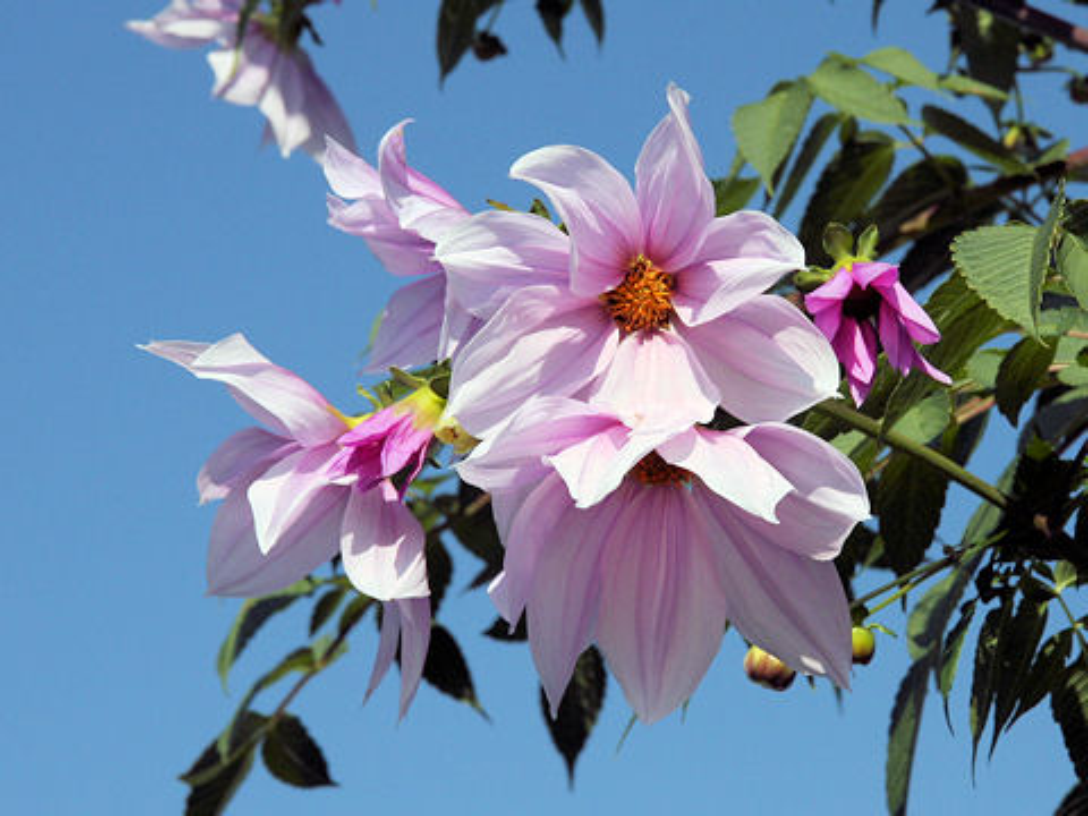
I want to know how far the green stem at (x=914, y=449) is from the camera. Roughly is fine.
765 millimeters
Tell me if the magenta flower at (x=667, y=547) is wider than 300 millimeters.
no
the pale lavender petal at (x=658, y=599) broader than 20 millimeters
yes
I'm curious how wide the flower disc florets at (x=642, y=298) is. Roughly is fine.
23 millimeters
